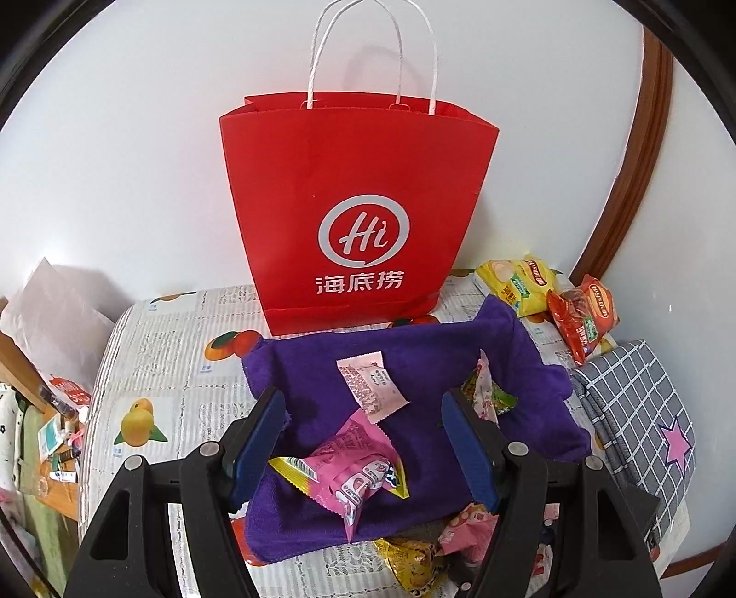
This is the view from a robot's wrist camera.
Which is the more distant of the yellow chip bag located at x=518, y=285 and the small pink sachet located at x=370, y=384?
I'd go with the yellow chip bag.
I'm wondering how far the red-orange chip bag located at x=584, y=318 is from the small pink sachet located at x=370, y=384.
14.0 in
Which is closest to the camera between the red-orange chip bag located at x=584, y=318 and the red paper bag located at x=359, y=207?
Should be the red paper bag.
